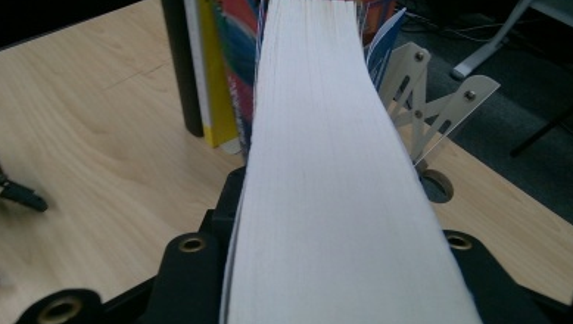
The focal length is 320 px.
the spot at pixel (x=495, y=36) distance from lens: 1716 millimeters
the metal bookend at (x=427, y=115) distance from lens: 326 millimeters
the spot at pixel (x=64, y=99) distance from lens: 408 millimeters
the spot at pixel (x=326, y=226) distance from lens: 70 millimeters
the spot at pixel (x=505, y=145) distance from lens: 1345 millimeters
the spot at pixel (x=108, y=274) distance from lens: 300 millimeters
